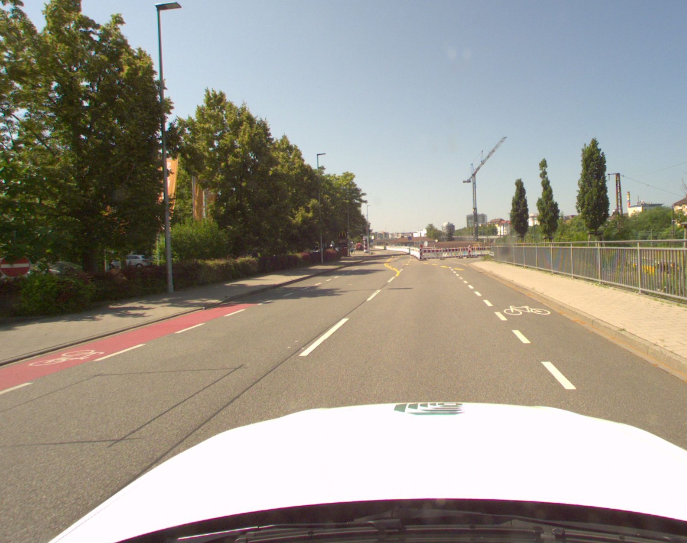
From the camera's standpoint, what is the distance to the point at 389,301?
1175 cm

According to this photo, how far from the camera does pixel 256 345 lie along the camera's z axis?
7215 mm

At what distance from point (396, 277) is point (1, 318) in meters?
13.6

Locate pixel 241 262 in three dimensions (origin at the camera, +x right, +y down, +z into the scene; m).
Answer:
(-4.95, -0.49, 22.84)

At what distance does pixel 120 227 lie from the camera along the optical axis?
1624cm

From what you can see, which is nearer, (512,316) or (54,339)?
(512,316)

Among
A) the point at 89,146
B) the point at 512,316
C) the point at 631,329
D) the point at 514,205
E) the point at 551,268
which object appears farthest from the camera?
the point at 514,205

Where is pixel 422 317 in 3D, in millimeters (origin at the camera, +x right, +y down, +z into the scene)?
(1694, 957, 8730)

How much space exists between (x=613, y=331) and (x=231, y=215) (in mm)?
24804

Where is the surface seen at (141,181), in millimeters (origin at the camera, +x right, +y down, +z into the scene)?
(-7239, -3348, 17134)

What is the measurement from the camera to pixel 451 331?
7212 mm

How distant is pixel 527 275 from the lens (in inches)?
634

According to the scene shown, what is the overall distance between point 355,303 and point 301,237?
27222 millimetres

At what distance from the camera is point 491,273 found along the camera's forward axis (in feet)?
62.4

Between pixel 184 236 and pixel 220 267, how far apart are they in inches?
131

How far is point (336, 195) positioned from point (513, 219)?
30.5 metres

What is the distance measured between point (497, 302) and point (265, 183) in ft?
64.7

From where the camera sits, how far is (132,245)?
16462 millimetres

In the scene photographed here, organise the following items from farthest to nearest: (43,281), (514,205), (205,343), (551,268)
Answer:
(514,205) > (551,268) > (43,281) > (205,343)

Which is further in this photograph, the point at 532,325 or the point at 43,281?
the point at 43,281

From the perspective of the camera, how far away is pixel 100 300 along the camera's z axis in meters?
14.6

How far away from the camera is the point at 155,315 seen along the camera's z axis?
12.0 meters

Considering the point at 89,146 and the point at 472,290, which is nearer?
the point at 472,290
